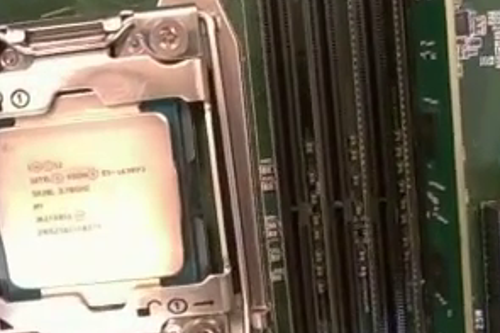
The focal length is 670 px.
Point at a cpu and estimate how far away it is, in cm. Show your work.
Location: (83, 201)
Endpoints: (79, 121), (94, 282)
Apparent span = sqrt((94 - 79)^2 + (282 - 121)^2) = 162 px
True span: about 3.7 cm
Distance from the camera = focal length * true span / apparent span = 670 * 3.7 / 162 = 15.3 cm
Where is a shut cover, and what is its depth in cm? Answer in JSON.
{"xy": [180, 308], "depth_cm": 15.8}
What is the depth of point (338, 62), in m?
0.150
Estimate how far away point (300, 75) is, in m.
0.152
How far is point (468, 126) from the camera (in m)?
0.154
